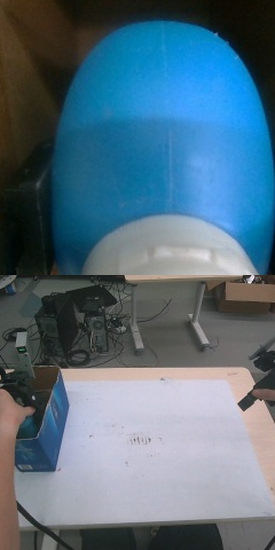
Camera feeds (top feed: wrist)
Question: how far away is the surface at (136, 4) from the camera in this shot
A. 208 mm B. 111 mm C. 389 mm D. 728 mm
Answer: A

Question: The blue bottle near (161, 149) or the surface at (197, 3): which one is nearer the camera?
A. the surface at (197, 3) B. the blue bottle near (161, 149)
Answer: B

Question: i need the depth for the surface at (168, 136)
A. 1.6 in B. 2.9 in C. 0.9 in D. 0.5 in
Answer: B

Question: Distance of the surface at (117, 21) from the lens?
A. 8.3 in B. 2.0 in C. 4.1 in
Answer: A

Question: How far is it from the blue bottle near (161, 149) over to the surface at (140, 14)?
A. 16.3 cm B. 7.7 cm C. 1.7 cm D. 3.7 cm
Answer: A

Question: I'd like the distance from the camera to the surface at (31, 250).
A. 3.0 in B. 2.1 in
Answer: A

